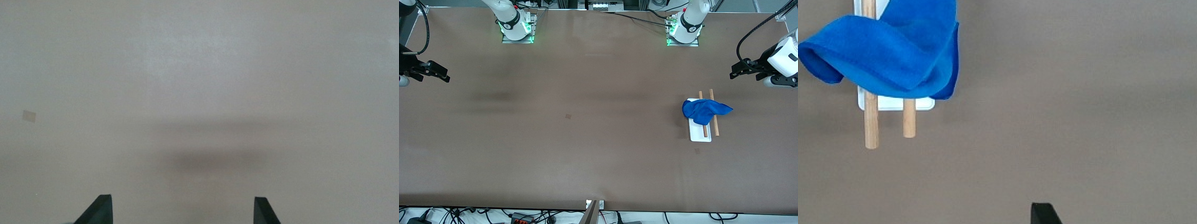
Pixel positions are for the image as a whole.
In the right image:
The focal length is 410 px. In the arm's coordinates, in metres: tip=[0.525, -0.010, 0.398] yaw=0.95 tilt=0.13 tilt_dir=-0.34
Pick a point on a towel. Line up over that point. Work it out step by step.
Towel: at (887, 52)
Where the gripper would land: (918, 73)
Gap right in the image ≈ -0.027 m
Gap up in the image ≈ 0.021 m
Image right, in the arm's axes = (cos(yaw), sin(yaw)) = (cos(0.95), sin(0.95)) = (0.582, 0.813)
Image up, in the arm's axes = (-sin(yaw), cos(yaw)) = (-0.813, 0.582)
Move = gap right × image right + gap up × image up = -0.027 × (0.582, 0.813) + 0.021 × (-0.813, 0.582) = (-0.033, -0.010) m
Target = tip + move = (0.525, -0.010) + (-0.033, -0.010) = (0.492, -0.020) m
Length of the move = √((-0.033)² + (-0.010)²) = 0.034 m
Lined up to begin with (within 0.02 m)? 0.034 ≥ 0.02, so no
